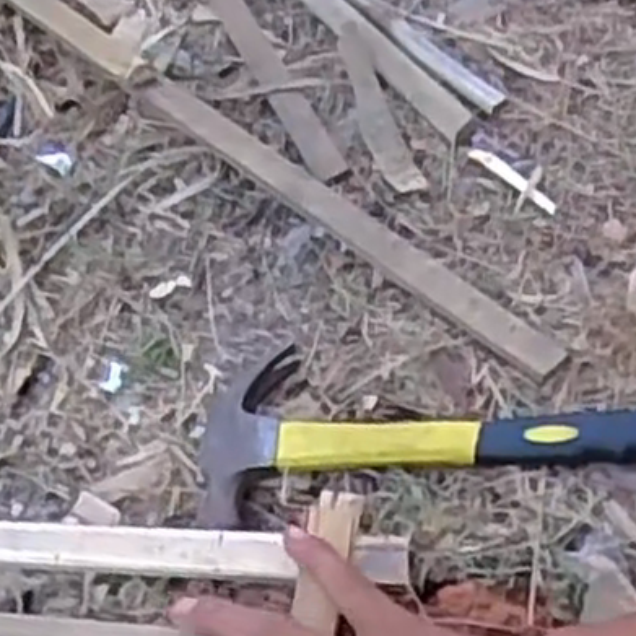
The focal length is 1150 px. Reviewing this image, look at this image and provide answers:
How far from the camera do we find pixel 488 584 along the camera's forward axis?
1.610 ft

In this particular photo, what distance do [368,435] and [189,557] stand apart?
9.5cm

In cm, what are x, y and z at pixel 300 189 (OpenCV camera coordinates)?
(-1.0, -6.9, 61.7)

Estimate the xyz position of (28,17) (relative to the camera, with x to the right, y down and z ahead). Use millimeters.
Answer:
(-183, -190, 717)

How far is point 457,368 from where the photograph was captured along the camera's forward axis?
544 mm

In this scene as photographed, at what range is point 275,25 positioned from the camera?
2.371 ft

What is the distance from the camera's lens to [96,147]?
0.681 m

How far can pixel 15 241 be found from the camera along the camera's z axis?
0.639 meters

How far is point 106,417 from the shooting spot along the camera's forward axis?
586mm

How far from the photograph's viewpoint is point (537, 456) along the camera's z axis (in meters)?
0.509

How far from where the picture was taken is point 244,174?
629 millimetres

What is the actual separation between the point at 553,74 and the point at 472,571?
29.2cm

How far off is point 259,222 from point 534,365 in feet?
0.582

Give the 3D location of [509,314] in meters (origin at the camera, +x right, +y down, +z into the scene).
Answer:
(0.093, -0.002, 0.555)

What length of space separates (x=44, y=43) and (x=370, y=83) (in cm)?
21.0

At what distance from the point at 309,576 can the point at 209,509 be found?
70 mm

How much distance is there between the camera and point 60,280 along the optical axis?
0.632 meters

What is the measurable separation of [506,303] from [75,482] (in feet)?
0.743
